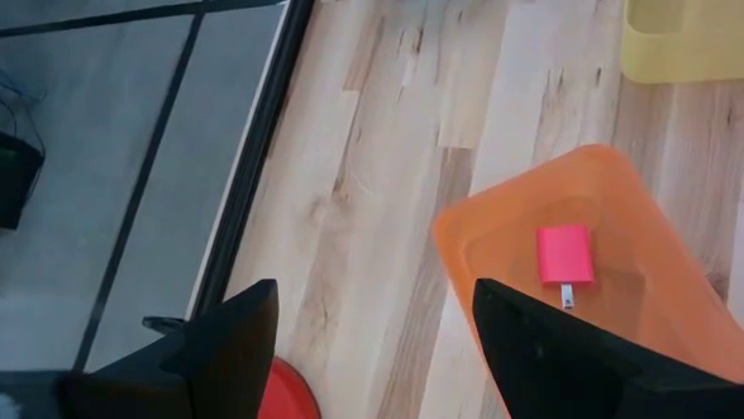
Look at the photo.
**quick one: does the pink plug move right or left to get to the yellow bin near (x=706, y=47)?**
right

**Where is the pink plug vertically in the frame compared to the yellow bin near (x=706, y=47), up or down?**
down

